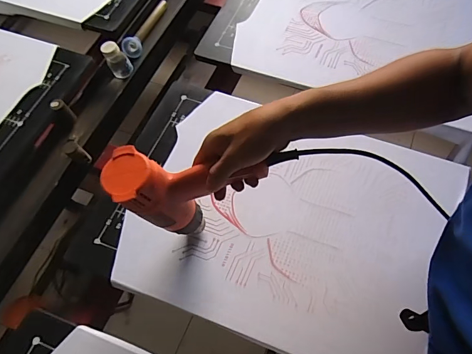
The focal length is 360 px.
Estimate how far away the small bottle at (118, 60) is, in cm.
72.5
